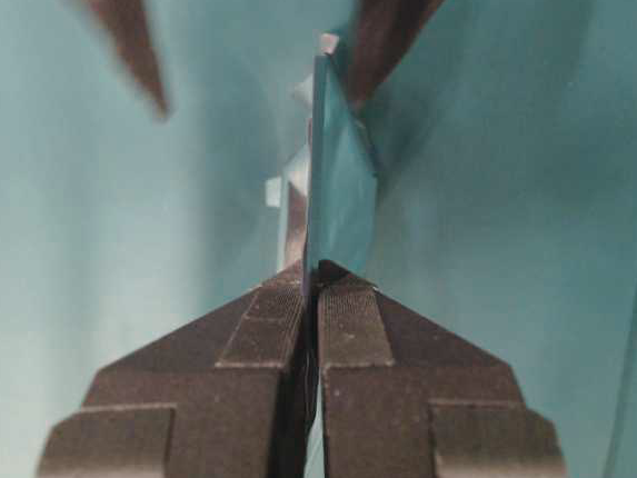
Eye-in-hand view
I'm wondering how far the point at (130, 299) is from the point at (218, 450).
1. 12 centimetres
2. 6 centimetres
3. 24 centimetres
3
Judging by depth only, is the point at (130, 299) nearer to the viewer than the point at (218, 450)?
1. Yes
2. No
2
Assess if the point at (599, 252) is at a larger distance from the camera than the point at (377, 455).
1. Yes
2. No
1
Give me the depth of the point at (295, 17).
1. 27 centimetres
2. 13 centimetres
1
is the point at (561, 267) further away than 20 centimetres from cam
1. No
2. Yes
2
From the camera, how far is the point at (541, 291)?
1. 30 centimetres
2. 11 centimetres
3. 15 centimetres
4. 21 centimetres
1
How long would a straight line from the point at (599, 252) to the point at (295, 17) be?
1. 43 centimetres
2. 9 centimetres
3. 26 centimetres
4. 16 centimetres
4
